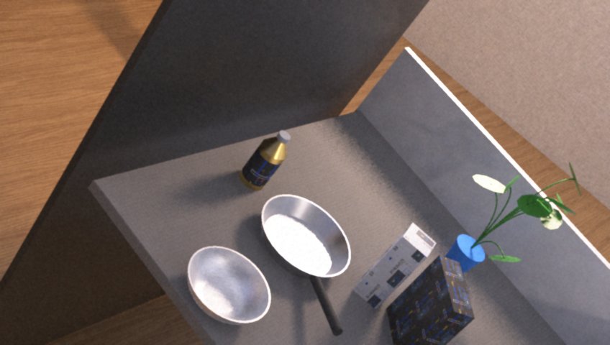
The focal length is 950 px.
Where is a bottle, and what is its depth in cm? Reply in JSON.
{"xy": [265, 161], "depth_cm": 222.4}
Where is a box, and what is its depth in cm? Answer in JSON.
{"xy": [394, 266], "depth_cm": 215.3}
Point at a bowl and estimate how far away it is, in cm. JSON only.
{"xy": [227, 286], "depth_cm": 200.5}
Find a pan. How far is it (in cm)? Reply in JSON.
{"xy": [306, 244], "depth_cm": 224.1}
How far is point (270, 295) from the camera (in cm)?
198.3
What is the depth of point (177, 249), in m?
2.005
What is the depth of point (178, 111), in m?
2.137
